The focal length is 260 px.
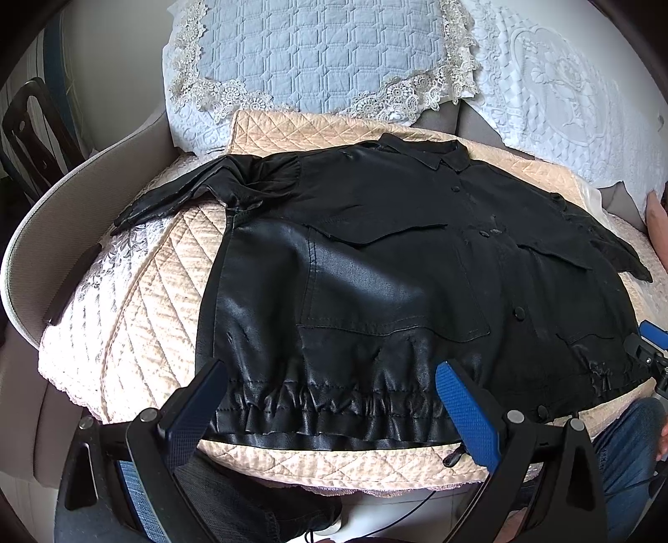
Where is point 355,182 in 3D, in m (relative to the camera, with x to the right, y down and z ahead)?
(0.035, -0.147, 0.341)

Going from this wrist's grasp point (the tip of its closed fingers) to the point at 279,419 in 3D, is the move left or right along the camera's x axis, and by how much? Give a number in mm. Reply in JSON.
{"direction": "left", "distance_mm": 31}

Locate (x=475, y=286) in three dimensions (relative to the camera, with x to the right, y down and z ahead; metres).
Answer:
(0.134, -0.001, 0.212)

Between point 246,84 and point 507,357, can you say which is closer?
point 507,357

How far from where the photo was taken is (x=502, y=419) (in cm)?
6.2

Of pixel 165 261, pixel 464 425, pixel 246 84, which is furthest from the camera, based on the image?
pixel 246 84

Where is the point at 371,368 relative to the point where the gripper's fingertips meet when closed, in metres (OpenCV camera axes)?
(0.029, 0.020, 0.038)

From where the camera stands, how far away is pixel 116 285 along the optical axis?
0.770 ft

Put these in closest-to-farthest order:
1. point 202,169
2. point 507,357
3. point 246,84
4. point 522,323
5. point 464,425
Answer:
point 464,425 → point 507,357 → point 522,323 → point 202,169 → point 246,84

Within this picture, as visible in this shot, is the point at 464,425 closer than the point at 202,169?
Yes

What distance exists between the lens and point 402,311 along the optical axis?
0.186 metres

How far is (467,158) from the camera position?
0.433 meters

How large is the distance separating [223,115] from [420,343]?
584 mm

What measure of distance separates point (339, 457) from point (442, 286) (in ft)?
0.519

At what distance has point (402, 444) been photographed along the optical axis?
147 mm

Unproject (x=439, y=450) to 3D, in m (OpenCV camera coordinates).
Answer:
(0.079, 0.117, 0.148)

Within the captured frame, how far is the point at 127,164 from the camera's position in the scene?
0.367m

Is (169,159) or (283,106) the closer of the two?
(283,106)

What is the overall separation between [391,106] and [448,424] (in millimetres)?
543

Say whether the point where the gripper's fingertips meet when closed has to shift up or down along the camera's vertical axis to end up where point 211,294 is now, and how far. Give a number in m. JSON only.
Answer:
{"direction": "up", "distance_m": 0.029}

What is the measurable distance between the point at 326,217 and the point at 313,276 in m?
0.087

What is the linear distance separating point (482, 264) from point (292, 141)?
1.352 feet

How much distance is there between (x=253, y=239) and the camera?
0.237 m

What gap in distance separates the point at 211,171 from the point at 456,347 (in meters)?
0.328

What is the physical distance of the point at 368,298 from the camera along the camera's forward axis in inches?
7.71

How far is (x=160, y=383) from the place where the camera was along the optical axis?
0.170m

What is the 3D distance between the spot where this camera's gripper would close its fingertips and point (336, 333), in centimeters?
5.2
